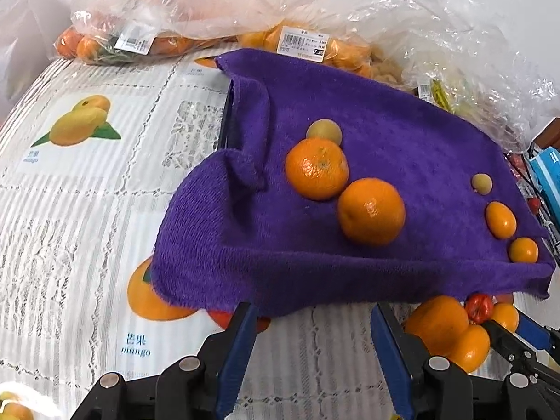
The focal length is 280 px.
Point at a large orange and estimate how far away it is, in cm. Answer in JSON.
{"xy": [317, 170], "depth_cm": 16.9}
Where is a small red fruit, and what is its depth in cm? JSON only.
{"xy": [478, 307], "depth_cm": 18.8}
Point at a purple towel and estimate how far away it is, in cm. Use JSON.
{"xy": [248, 224], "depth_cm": 16.4}
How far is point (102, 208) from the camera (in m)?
0.140
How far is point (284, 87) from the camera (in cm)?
23.5
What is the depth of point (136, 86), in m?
0.193
